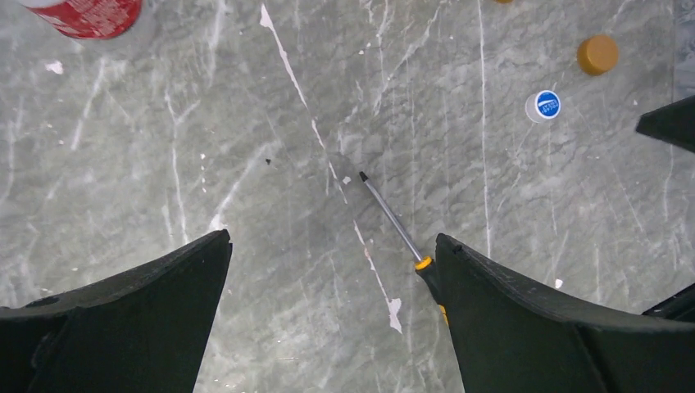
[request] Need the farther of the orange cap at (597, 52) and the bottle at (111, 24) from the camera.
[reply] The orange cap
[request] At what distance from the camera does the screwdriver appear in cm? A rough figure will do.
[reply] 32 cm
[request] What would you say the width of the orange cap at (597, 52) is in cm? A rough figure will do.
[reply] 4 cm
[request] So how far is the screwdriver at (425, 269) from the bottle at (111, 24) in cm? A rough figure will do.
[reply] 32 cm
